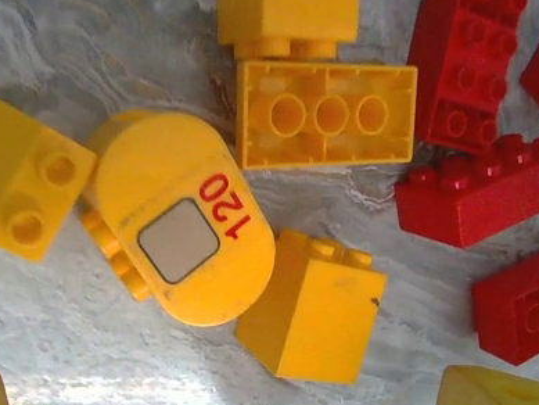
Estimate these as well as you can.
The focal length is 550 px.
The orange-yellow lego at (308, 325) is out of line with the gripper, and to fix that it must be moved in the image to the left.
Horizontally in the image, the orange-yellow brick at (9, 179) is, relative to the orange-yellow lego at (308, 325), to the left.
The way the orange-yellow lego at (308, 325) must go, vertically in the frame, to land at the orange-yellow brick at (9, 179) is up.
